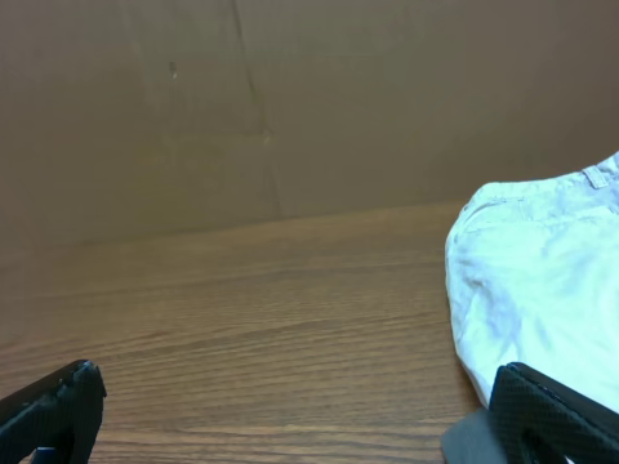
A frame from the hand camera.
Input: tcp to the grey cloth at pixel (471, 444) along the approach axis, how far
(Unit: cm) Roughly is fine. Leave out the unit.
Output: 10
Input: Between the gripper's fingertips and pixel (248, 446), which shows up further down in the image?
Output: pixel (248, 446)
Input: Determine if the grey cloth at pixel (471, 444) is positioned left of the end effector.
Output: no
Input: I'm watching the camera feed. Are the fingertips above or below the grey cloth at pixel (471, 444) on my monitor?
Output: above
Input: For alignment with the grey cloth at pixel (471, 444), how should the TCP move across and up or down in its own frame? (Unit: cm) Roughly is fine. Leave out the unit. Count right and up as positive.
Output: (11, -15)
